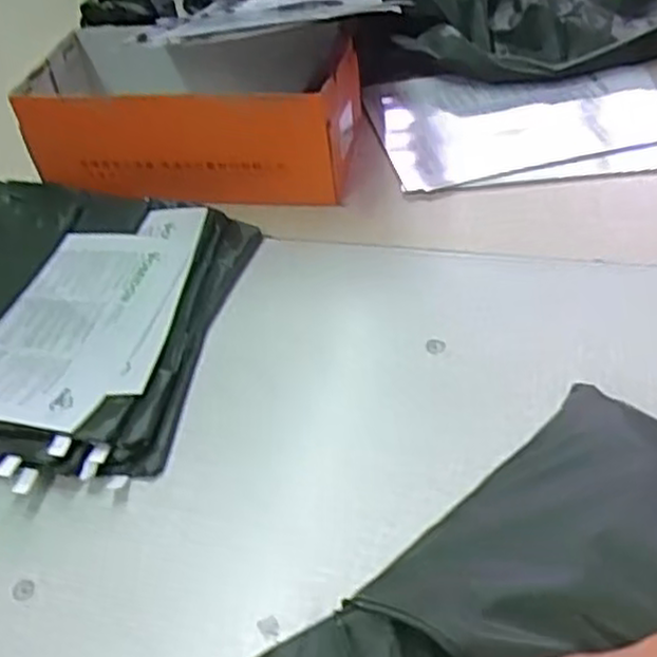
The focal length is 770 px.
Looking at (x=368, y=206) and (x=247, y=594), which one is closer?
(x=247, y=594)

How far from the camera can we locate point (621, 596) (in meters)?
0.363

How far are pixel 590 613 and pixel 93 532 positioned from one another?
1.020ft

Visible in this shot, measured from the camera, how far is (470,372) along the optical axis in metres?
0.569

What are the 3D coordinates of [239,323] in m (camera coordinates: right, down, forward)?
(-0.072, -0.004, 0.622)

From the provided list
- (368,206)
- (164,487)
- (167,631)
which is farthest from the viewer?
(368,206)

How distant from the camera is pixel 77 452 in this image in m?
0.532

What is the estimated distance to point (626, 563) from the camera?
14.66 inches

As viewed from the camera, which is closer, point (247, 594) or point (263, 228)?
point (247, 594)

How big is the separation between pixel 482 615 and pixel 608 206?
0.451 metres

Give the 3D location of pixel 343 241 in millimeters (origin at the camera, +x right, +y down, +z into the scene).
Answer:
(14, -79, 698)

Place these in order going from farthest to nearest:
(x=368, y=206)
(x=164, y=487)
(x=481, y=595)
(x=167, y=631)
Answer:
1. (x=368, y=206)
2. (x=164, y=487)
3. (x=167, y=631)
4. (x=481, y=595)

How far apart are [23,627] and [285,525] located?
0.168 m

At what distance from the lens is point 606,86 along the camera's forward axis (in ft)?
2.855

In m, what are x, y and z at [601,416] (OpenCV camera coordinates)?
(0.161, 0.052, 0.455)

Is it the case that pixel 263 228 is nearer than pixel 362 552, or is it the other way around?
pixel 362 552

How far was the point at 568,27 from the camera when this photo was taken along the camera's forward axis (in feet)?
2.951

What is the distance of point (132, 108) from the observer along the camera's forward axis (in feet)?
2.284

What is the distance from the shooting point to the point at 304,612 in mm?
447

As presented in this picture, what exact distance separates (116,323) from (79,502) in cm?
15.2

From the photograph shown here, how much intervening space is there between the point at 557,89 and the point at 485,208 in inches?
9.86

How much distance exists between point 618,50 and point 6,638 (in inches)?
32.34

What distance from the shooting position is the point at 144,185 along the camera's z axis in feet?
2.481
